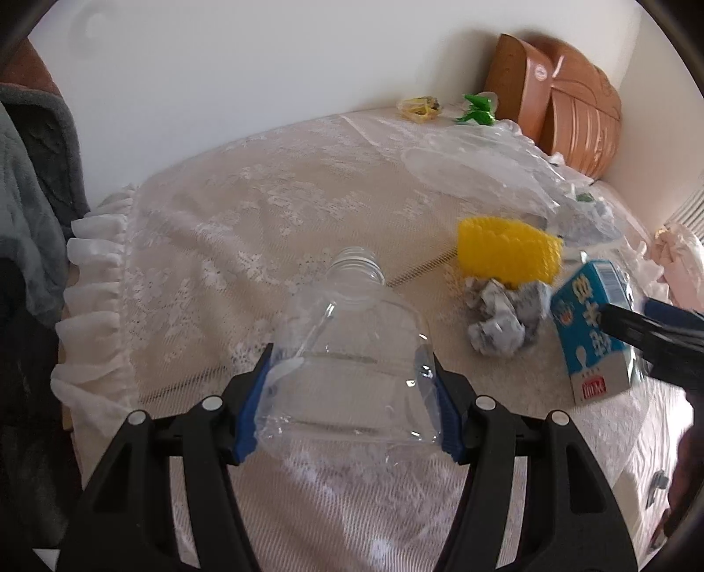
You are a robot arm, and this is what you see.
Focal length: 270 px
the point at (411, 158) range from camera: 244 millimetres.
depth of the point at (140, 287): 185 millimetres.
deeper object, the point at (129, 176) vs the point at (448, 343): The point at (129, 176).
